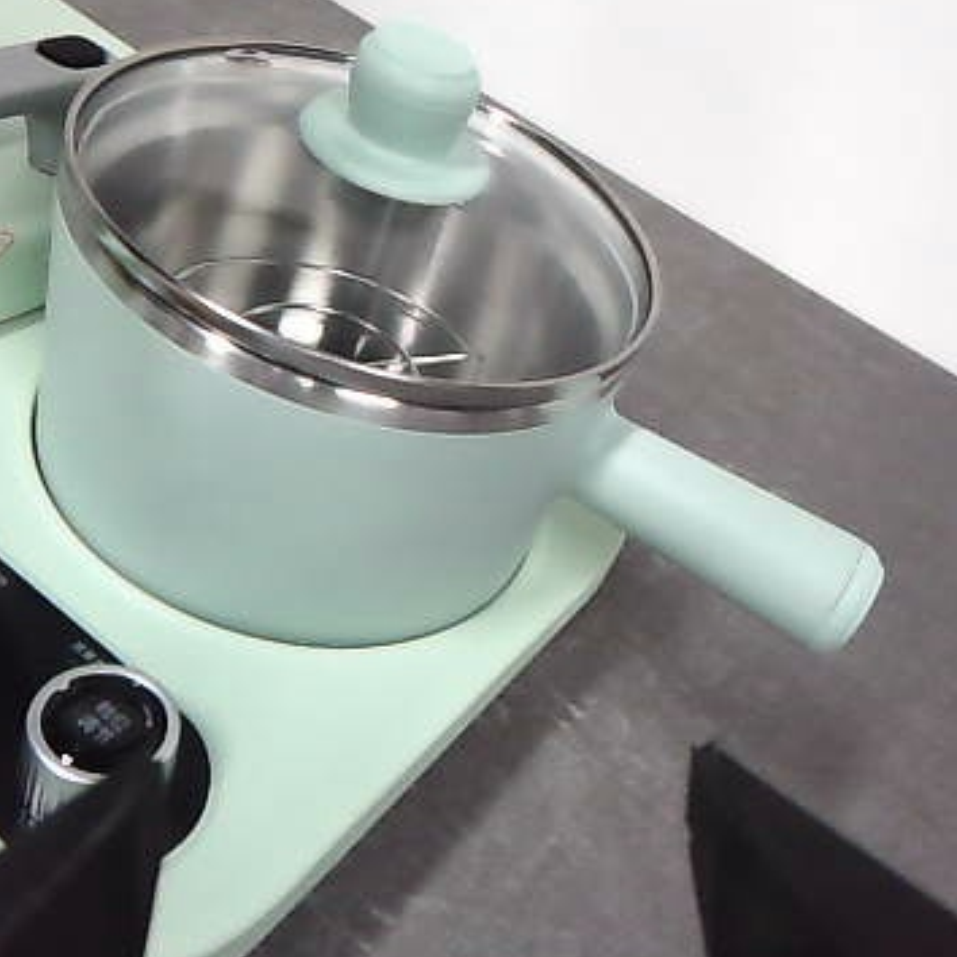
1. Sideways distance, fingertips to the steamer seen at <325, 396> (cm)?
Left 2.2 centimeters.
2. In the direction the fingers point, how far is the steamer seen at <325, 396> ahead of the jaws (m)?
Approximately 0.152 meters.
